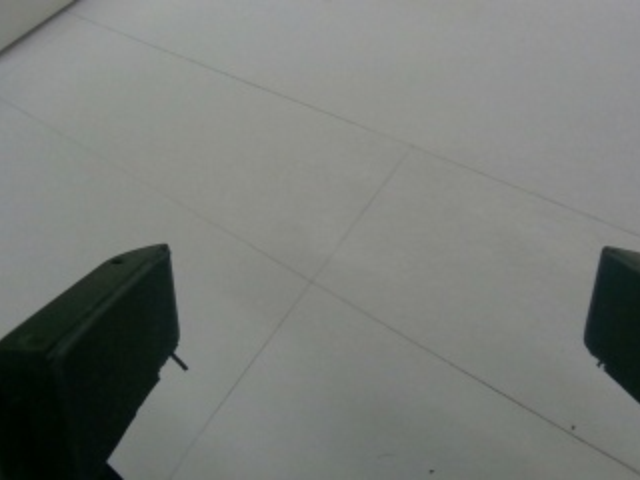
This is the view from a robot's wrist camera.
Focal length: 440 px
Of the bare table at <381, 351> and the spot at <93, 107>, the one with the larger depth is the spot at <93, 107>.
From the look of it, the spot at <281, 457> is 169 mm from the camera.
Between the spot at <611, 149> and the spot at <237, 153>, the object deeper in the scene is the spot at <237, 153>.
The distance separating the bare table at <381, 351> and the spot at <93, 107> is roughly 253 mm.
